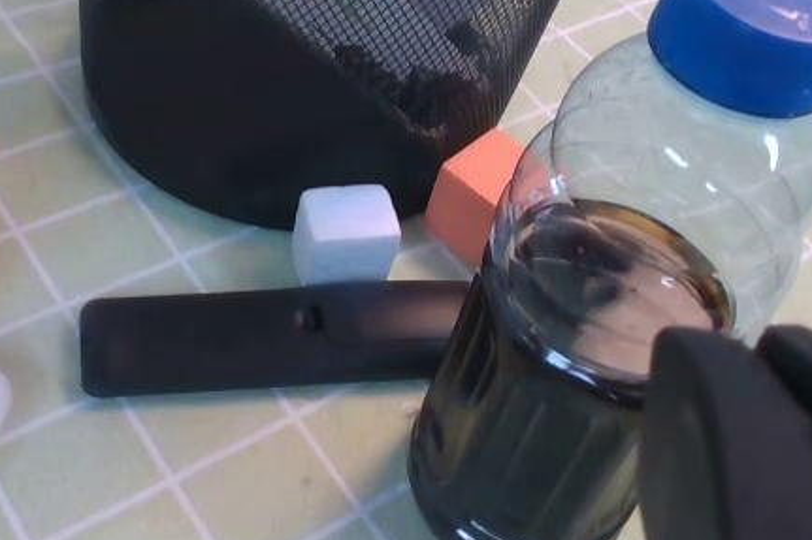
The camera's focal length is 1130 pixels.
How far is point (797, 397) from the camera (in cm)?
9.5
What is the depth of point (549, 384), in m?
0.283
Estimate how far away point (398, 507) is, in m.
0.364
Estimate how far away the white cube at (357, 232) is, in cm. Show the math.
Real size ≈ 4.0 cm
Opposite edges: (292, 237), (401, 230)
Size in the image = √((401 − 292)² + (237 − 230)²) = 109 px
Distance = focal length × real size ÷ size in the image = 1130 × 4.0 ÷ 109 = 41.5 cm
